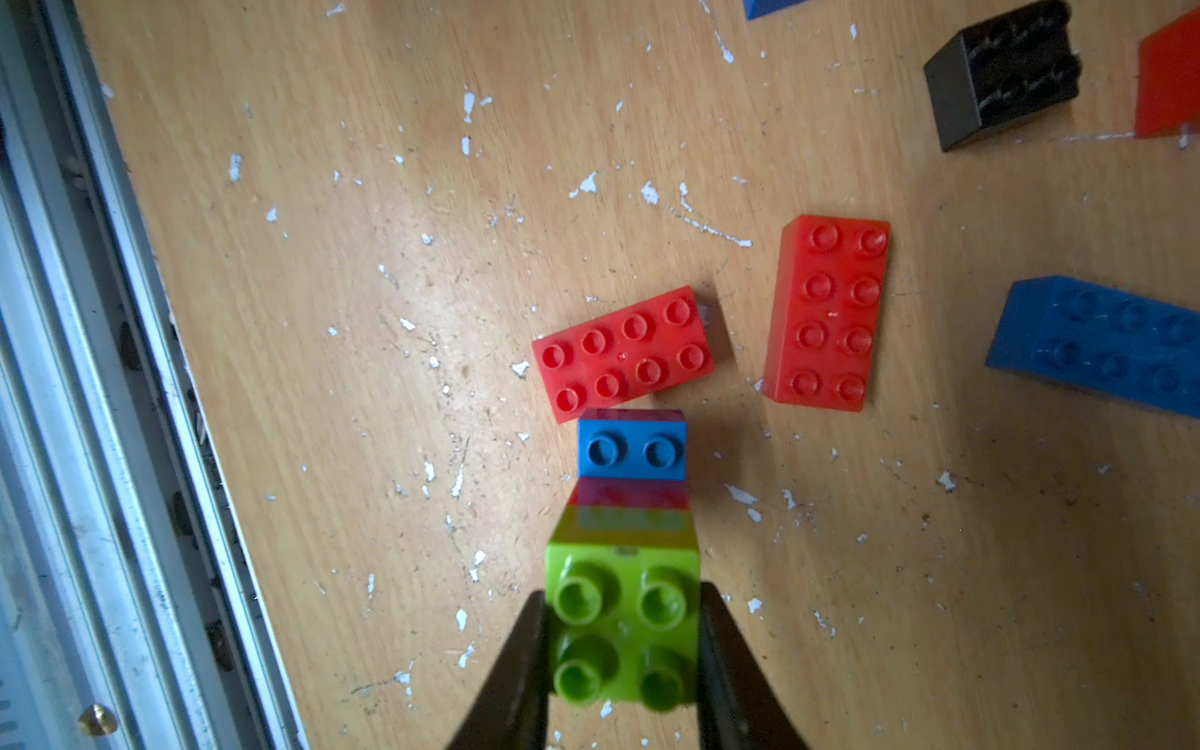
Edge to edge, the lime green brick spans three centimetres.
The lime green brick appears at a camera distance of eight centimetres.
